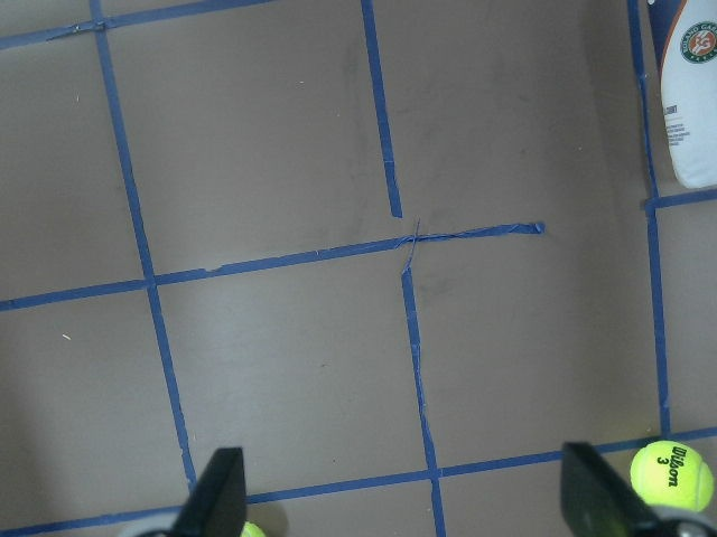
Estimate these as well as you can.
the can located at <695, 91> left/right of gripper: right
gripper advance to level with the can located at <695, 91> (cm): 28.7
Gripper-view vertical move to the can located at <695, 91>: up
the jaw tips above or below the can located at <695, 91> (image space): below
